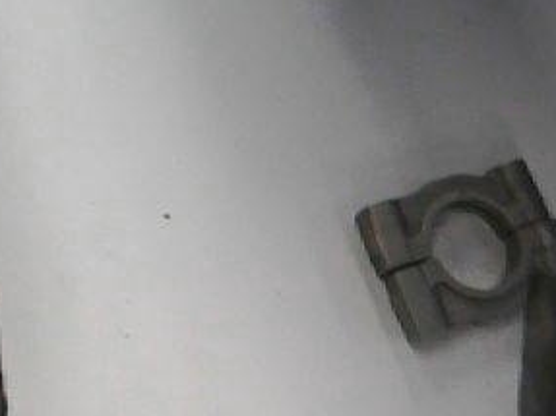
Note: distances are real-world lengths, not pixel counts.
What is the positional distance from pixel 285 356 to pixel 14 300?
74 millimetres

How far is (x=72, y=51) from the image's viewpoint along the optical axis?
0.907ft

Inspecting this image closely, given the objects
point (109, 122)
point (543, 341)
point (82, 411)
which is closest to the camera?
point (543, 341)

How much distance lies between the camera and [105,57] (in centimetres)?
27.8

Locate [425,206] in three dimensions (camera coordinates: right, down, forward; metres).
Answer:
(0.041, -0.001, 0.272)

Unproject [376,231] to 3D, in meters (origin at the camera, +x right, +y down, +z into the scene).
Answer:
(0.027, 0.006, 0.266)

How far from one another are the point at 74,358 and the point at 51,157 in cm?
5.6

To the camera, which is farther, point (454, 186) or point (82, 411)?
point (454, 186)

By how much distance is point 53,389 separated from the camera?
0.830ft

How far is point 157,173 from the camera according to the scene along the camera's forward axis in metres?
0.27

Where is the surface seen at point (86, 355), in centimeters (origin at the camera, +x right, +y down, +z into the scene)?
(-5.1, 3.8, 25.6)

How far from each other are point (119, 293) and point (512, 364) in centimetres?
11.0

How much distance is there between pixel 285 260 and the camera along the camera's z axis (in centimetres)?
27.1

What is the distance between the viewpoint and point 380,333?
270 millimetres

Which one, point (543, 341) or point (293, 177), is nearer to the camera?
point (543, 341)

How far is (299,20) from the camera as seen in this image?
29.1cm

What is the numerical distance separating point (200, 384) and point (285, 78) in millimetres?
92

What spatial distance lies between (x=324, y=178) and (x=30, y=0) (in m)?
0.10

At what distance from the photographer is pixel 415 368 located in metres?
0.27

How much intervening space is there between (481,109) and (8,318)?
15.1 centimetres

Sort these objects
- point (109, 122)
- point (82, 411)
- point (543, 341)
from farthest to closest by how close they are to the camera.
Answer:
point (109, 122)
point (82, 411)
point (543, 341)

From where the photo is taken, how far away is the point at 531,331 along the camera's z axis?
11.5 centimetres
